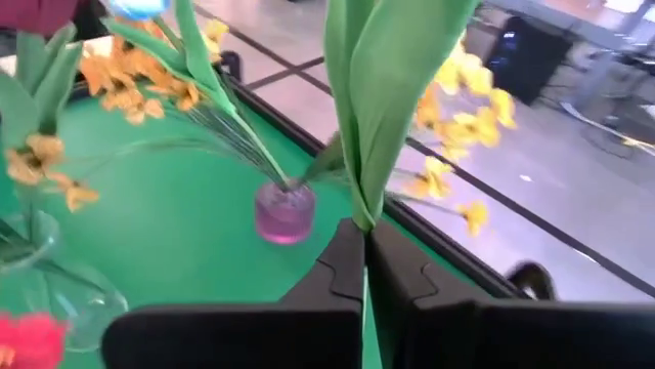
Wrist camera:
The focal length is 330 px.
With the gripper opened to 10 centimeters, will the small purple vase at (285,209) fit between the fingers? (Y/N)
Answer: Y
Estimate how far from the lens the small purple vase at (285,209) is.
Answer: ~36.7 centimeters
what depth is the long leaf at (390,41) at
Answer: ~9.5 centimeters
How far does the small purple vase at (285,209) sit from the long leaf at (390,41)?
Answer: ~28.9 centimeters
